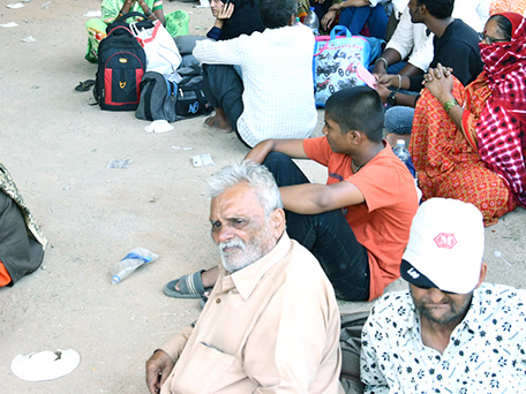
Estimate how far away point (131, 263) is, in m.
4.623
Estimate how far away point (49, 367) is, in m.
3.848
